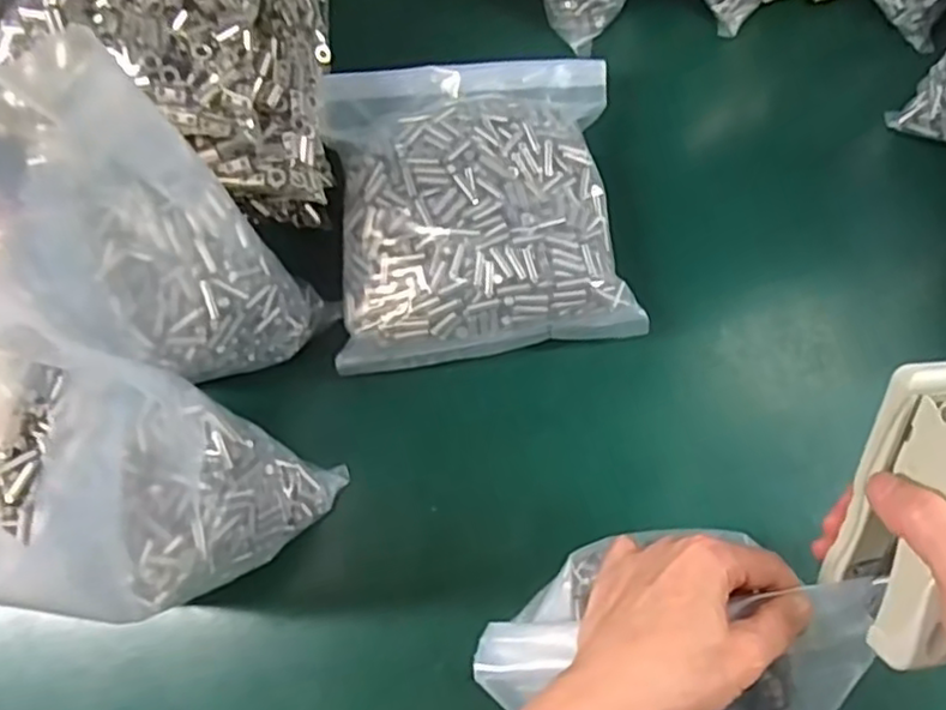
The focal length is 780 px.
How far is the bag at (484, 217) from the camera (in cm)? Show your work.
Opposite edges: (342, 316), (648, 316)
Physical size ≈ 18.9 cm
Size in the image = 648 − 342 = 306 px
Distance from the camera = focal length × physical size ÷ size in the image = 780 × 18.9 ÷ 306 = 48.2 cm
